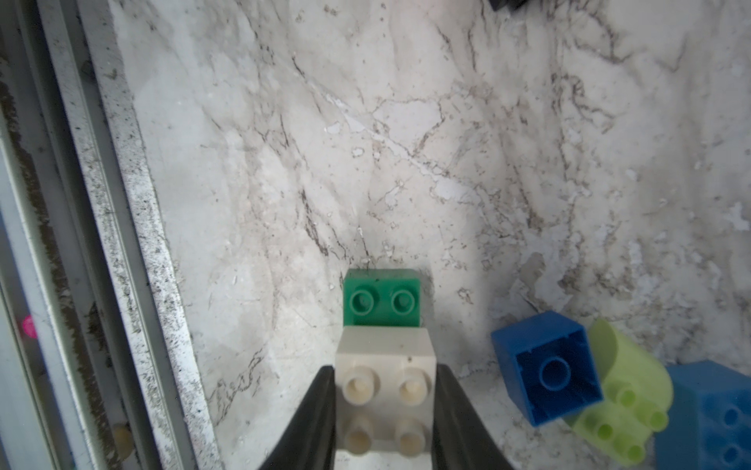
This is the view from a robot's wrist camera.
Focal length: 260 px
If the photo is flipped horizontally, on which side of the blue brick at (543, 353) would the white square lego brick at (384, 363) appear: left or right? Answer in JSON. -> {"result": "right"}
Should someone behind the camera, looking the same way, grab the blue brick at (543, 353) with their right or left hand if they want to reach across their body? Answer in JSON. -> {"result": "left"}
